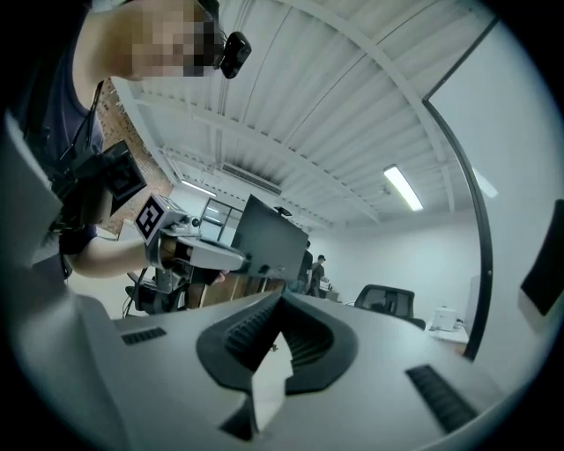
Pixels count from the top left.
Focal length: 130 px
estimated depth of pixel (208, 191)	3863 millimeters
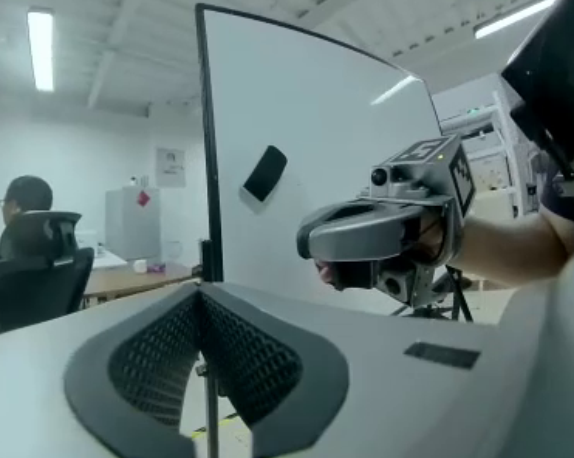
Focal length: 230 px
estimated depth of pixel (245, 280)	473 millimeters
